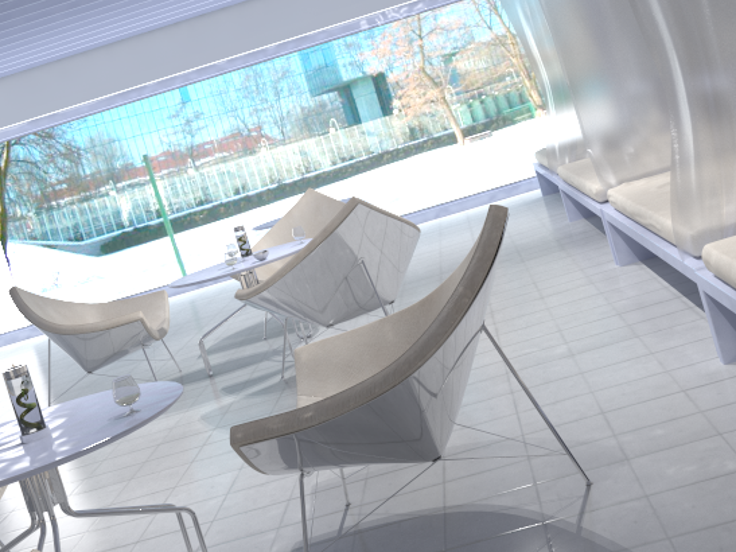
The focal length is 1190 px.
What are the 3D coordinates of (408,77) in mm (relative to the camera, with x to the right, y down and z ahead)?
(432, -2121, 12636)

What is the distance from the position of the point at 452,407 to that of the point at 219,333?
5.14 metres

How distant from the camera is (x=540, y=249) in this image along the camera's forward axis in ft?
24.0

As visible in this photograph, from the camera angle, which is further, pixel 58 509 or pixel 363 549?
pixel 58 509

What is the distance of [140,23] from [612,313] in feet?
22.4

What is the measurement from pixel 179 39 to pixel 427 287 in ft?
16.0

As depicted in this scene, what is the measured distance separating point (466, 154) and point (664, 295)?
25.7ft

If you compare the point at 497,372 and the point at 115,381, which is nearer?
the point at 115,381

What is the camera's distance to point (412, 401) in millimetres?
2766

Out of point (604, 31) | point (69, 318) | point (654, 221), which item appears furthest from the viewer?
point (69, 318)

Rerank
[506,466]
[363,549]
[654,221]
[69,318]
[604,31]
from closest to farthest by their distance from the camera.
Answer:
[363,549] < [506,466] < [654,221] < [604,31] < [69,318]

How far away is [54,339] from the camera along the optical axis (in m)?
6.19

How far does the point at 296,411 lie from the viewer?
273 cm

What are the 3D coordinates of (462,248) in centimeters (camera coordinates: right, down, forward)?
(67, -20, 850)

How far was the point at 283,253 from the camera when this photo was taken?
609 cm

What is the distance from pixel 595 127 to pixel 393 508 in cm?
309

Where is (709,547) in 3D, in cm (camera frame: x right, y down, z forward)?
(71, 56, 253)

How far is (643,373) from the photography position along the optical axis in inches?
156

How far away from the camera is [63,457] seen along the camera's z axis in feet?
8.78

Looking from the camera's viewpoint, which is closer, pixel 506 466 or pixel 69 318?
pixel 506 466

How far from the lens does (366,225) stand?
5.26 metres

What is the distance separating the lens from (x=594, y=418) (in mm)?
3645

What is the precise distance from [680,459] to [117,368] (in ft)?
17.3
